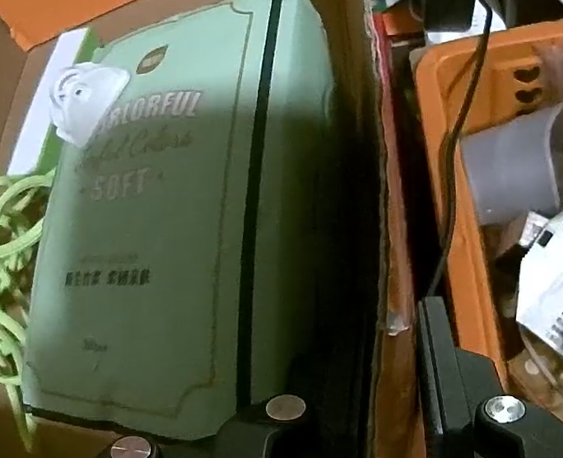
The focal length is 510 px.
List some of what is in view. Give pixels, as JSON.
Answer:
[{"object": "box wall", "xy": [378, 160]}]

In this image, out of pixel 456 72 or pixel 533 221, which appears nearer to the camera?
pixel 533 221

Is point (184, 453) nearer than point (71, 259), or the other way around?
point (184, 453)

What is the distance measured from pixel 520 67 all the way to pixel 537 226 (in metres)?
0.108

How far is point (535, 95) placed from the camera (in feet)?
0.918

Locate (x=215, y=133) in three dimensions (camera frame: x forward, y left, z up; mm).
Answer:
(120, 16, 22)

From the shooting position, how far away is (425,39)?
1.335 ft

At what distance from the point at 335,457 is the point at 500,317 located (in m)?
0.216

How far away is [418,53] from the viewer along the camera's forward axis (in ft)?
0.917

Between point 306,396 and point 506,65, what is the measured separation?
0.255 metres

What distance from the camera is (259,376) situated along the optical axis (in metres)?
0.097

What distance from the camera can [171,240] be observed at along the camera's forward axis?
0.114 m

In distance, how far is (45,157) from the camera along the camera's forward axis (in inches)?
9.26

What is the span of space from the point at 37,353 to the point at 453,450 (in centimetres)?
10.7

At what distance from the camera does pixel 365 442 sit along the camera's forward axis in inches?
3.11

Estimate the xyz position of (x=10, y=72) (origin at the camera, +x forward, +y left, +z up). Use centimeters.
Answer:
(30.6, 19.5, 10.1)

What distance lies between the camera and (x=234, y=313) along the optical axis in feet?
0.336

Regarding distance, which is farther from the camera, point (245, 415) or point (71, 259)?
point (71, 259)
